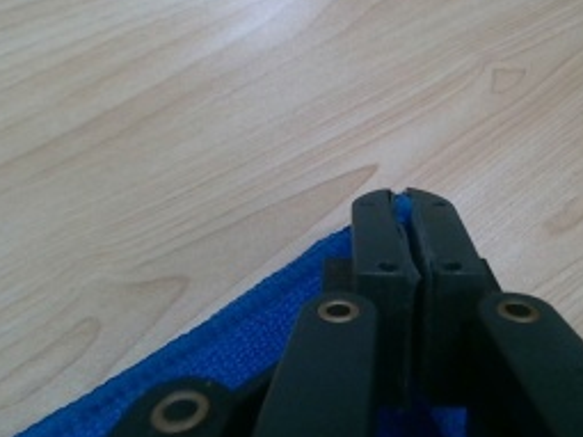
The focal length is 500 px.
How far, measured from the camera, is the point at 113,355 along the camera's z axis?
0.454 ft

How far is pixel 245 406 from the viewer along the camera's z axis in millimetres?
64

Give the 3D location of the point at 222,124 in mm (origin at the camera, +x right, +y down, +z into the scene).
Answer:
(-23, -33, 175)

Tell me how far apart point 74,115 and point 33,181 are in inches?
1.08

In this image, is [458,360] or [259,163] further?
[259,163]

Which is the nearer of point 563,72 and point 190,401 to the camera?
point 190,401

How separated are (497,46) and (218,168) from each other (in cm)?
13.0

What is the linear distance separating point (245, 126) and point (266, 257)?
0.05 meters

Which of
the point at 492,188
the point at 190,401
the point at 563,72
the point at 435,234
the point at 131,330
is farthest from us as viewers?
the point at 563,72

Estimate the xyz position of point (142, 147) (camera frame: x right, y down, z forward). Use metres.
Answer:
(-0.048, -0.024, 0.170)

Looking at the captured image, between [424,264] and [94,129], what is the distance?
0.426ft

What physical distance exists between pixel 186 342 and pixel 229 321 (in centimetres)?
1.1

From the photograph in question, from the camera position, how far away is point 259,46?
19.4cm

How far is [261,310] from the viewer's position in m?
0.12

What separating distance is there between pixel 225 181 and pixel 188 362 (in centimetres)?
6.7

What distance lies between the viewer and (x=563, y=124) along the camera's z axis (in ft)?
0.60

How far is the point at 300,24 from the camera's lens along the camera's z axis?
0.660 ft

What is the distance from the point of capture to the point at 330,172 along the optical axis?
0.551 ft

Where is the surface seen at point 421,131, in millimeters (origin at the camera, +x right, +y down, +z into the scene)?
(48, -32, 178)

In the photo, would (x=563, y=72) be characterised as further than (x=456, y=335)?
Yes

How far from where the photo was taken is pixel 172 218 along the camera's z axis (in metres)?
0.16

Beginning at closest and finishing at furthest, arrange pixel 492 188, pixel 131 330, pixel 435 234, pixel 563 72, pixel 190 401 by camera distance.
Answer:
pixel 190 401, pixel 435 234, pixel 131 330, pixel 492 188, pixel 563 72

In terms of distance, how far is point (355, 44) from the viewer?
19.7 centimetres
